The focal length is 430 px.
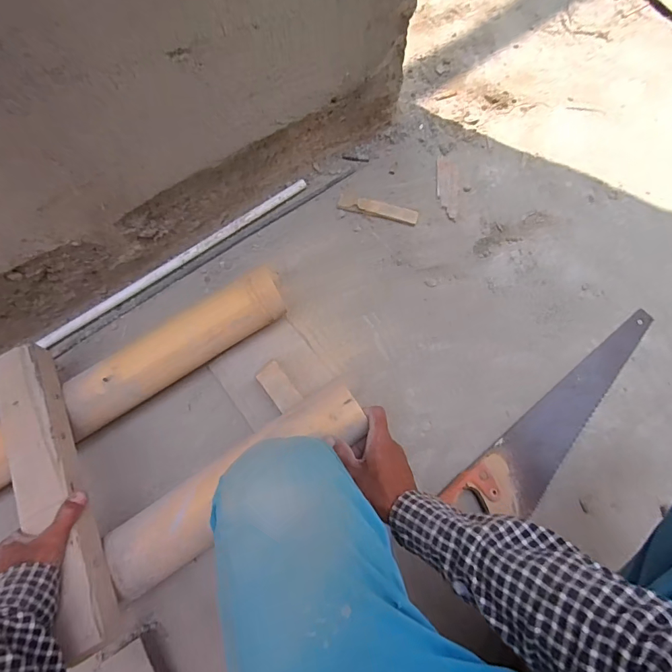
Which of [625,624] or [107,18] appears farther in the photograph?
[107,18]

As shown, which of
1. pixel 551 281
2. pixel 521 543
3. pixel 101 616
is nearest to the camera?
pixel 521 543

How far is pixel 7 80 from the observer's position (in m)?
0.391

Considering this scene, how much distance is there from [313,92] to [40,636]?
707mm

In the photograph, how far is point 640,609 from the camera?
0.304 m

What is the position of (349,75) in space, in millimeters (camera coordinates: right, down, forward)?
(20, -386, 630)

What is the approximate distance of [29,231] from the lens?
1.751 ft

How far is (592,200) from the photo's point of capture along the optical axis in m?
0.740

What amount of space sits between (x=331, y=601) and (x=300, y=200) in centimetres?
64.5

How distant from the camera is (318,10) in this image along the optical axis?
0.514 m

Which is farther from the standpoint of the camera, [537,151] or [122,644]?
[537,151]

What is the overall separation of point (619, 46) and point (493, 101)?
28.7cm

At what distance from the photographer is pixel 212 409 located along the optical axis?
0.694 metres

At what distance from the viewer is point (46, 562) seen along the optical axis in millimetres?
440

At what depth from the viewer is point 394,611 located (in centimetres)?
32.8

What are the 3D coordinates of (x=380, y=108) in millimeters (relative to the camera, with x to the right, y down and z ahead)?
(78, -404, 757)

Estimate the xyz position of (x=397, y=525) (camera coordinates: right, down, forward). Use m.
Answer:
(0.061, 0.189, 0.425)

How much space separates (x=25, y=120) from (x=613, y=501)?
0.871m

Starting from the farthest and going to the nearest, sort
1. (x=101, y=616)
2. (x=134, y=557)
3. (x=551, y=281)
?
(x=551, y=281)
(x=134, y=557)
(x=101, y=616)

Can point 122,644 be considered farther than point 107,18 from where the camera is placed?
Yes

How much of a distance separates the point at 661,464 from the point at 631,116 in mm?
627

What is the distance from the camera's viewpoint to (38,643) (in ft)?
1.276

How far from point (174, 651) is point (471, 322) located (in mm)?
649
